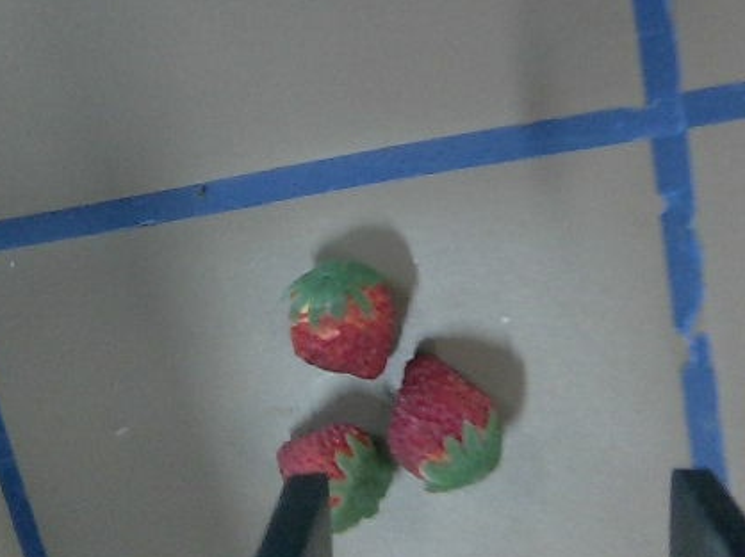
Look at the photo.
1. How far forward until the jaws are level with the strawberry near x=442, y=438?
6.5cm
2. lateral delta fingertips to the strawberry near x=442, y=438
left by 1.1cm
